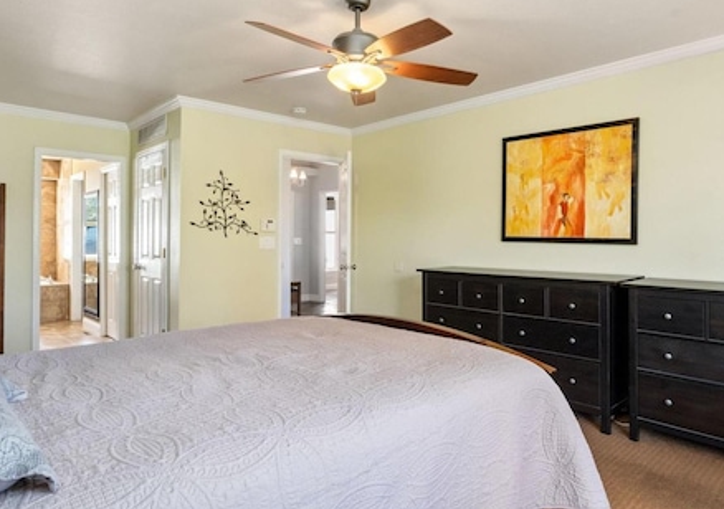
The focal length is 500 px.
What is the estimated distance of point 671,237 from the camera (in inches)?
128

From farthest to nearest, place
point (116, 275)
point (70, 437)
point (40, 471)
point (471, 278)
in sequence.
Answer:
point (116, 275)
point (471, 278)
point (70, 437)
point (40, 471)

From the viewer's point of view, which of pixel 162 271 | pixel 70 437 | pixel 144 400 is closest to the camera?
pixel 70 437

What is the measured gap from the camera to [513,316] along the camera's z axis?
3512 millimetres

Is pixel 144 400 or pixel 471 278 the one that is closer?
pixel 144 400

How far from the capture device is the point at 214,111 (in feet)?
15.1

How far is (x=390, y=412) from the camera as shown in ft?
4.52

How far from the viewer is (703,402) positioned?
2.73 meters

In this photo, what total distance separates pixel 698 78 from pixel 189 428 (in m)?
3.53

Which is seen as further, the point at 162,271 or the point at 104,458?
the point at 162,271

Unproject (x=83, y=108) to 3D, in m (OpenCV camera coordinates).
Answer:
(-2.61, -1.38, 4.82)

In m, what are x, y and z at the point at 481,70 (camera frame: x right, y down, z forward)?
(0.86, -1.32, 3.59)

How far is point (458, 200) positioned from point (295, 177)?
4.70 m

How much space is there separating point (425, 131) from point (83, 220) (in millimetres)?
4957

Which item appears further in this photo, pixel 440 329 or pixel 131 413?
pixel 440 329

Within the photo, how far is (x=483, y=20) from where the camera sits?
2801 mm

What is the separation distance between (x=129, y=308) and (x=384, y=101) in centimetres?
348

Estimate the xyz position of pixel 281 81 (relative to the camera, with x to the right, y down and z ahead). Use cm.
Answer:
(-62, -134, 394)

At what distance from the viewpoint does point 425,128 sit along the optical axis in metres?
4.80

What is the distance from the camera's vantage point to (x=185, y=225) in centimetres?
447

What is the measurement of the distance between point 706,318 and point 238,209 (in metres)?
3.78

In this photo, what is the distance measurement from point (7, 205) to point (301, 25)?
369cm

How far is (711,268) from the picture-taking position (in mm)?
3095
